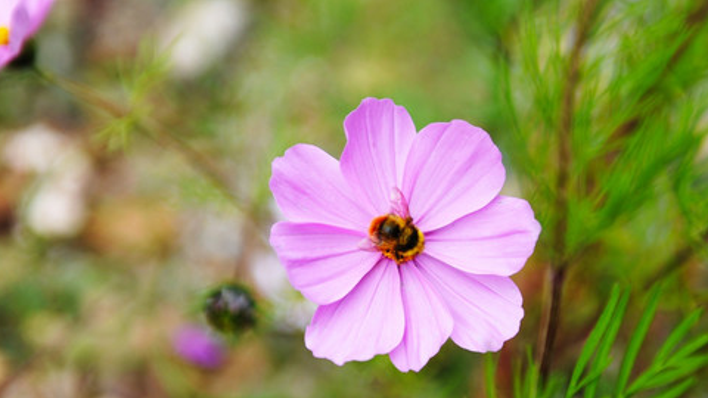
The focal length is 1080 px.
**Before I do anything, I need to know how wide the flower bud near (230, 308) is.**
Just about 1.4 centimetres.

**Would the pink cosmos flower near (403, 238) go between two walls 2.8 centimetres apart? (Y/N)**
N

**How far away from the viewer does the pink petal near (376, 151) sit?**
24.4 centimetres or so.

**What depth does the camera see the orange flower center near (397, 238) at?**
24.9 centimetres.

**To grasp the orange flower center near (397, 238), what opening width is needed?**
Around 1.3 centimetres, I'd say.

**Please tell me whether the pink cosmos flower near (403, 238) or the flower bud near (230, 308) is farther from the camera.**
The more distant is the flower bud.

